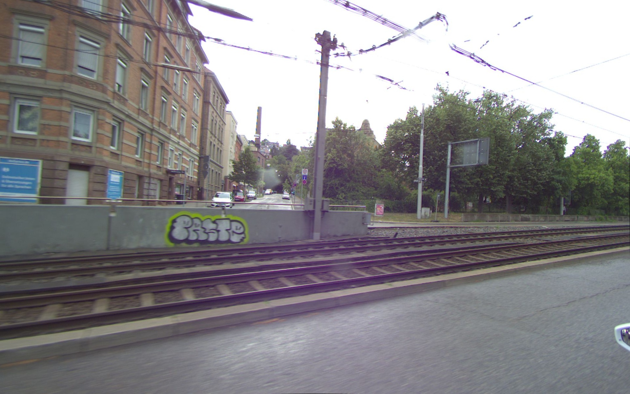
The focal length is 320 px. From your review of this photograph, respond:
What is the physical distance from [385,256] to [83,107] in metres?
18.4

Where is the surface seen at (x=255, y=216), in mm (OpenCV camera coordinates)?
(-2304, 605, 12001)

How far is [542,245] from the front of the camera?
40.8 ft

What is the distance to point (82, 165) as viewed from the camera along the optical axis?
17.9m

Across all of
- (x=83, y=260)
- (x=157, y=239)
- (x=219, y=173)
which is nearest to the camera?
(x=83, y=260)

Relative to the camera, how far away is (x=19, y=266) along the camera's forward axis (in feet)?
24.0

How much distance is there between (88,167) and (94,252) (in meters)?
11.9

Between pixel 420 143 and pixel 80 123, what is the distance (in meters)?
25.6

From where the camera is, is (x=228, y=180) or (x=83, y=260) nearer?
(x=83, y=260)

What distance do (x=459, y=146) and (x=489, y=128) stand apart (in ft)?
19.3

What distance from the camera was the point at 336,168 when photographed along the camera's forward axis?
121 ft

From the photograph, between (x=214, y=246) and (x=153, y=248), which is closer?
(x=153, y=248)

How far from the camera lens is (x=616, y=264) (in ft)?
26.7

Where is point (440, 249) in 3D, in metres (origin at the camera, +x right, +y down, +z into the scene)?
(3.86, 1.50, 10.12)

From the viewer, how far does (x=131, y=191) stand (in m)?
22.3

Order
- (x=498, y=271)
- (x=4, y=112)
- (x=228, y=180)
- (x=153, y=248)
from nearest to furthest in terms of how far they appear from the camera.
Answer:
(x=498, y=271) < (x=153, y=248) < (x=4, y=112) < (x=228, y=180)

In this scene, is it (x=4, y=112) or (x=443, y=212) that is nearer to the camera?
(x=4, y=112)

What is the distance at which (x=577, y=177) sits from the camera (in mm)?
48457

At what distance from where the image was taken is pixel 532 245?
39.9 feet

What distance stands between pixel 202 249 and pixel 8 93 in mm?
15615

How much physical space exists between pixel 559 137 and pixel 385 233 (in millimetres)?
39180

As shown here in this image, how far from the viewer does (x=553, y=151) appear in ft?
134

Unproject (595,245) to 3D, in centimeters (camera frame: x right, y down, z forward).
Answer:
(1047, 165, 1216)
